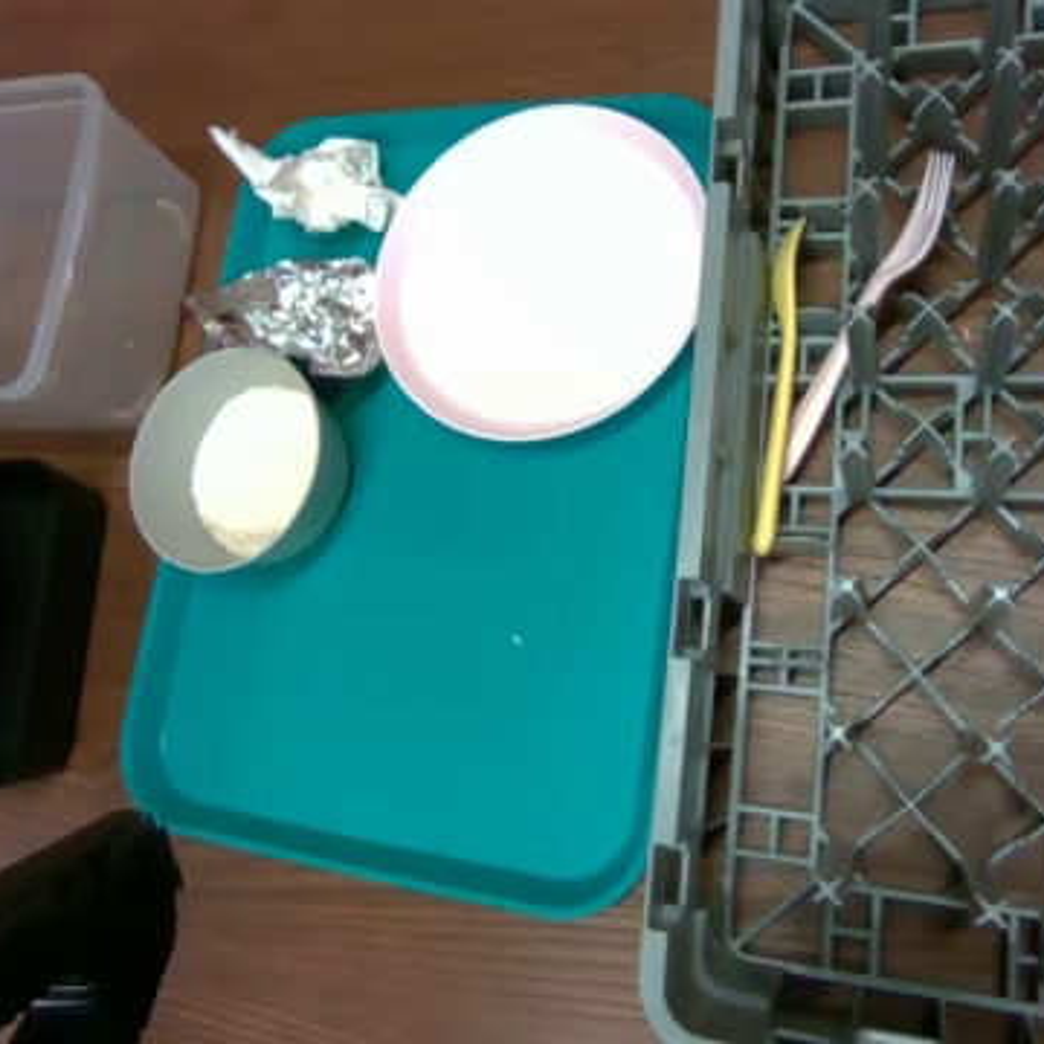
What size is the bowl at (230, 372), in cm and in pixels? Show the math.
Actual size ≈ 11.7 cm
Edges: (239, 349), (239, 566)
Size in pixels = 566 - 349 = 217 px
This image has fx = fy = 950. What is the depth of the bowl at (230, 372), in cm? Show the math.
Depth = focal length · actual size / size in pixels = 950 · 11.7 / 217 = 51.2 cm
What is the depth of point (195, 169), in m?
0.600
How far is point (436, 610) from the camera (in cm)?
48.2
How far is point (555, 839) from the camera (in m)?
0.439
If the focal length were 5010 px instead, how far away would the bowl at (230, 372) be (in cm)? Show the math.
Depth = focal length · actual size / size in pixels = 5010 · 11.7 / 217 = 270.1 cm
